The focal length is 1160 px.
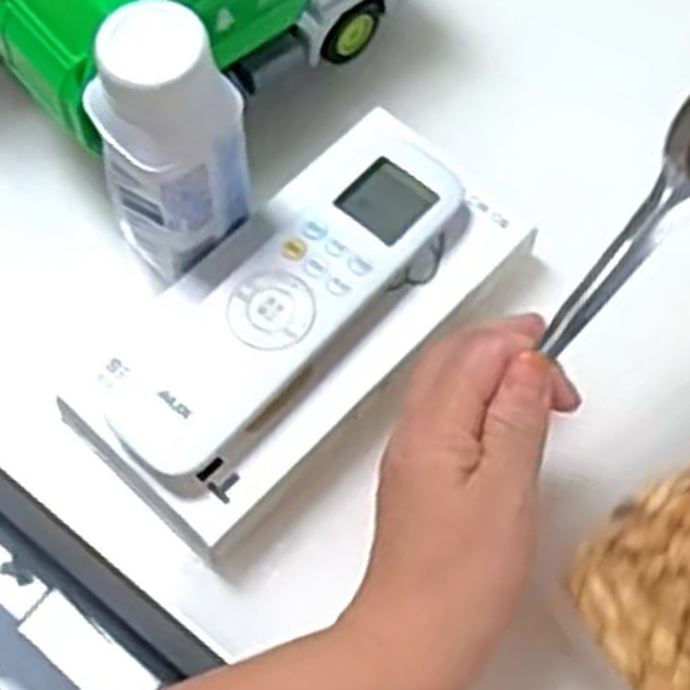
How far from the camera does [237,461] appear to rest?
1.459 ft

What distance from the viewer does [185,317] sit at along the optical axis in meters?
0.455

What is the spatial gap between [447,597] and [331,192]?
18.4cm

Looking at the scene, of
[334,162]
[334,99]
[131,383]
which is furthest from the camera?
[334,99]

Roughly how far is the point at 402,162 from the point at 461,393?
12.6 centimetres

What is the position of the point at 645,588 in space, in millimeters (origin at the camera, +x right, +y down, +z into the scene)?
(105, 85, 418)

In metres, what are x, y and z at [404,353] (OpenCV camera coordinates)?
(0.023, 0.003, 0.465)

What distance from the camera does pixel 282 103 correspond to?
542 millimetres

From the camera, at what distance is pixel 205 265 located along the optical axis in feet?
1.574

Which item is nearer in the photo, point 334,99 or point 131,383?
point 131,383

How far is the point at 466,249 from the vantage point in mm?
485

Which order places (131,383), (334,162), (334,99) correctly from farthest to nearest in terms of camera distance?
(334,99) → (334,162) → (131,383)

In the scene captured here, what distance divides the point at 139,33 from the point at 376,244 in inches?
5.02

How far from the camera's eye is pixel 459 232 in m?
0.489

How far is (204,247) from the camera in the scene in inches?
18.91

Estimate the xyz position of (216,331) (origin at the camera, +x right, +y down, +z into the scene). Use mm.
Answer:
(-49, -5, 445)

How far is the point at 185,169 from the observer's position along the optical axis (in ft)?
1.393

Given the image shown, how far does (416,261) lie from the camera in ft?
1.575

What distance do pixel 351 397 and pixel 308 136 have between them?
0.162m

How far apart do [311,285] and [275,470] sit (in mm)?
73

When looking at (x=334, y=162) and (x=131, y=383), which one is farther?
(x=334, y=162)

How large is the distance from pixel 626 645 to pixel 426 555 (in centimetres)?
8.8
